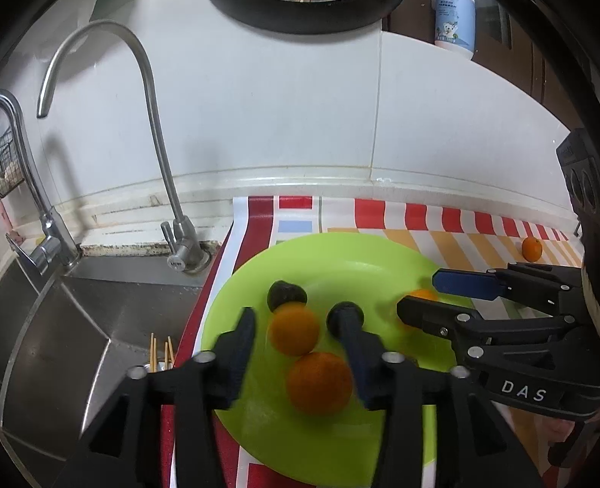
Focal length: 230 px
Is distance camera to pixel x=445, y=389 smaller than 10 centimetres?

yes

Range to pixel x=211, y=320? Roughly is fine. Answer in a sentence.

It's 16 centimetres away.

What's the camera's distance to pixel x=359, y=216? Roughly is fine. Tell me briefly.

29 centimetres.

Straight-line distance, pixel x=485, y=258 to pixel x=359, y=216? Roughly is fine. Answer in a sentence.

I get 19 centimetres.

